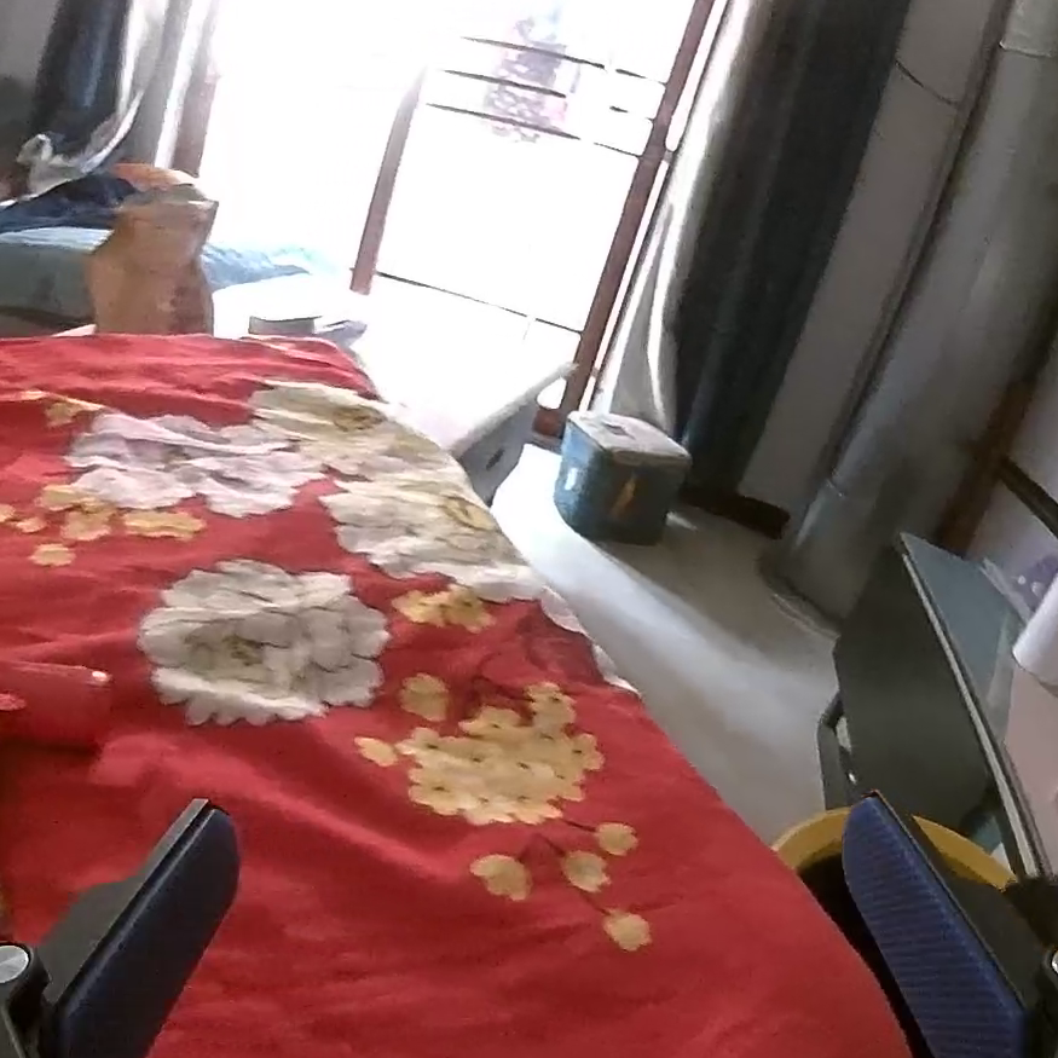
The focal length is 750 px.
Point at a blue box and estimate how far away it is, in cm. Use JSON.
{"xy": [623, 473], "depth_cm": 173.4}
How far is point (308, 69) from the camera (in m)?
1.945
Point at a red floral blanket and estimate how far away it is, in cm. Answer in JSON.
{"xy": [515, 1046], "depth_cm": 19.3}
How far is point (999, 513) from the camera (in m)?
1.576
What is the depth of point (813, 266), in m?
1.713
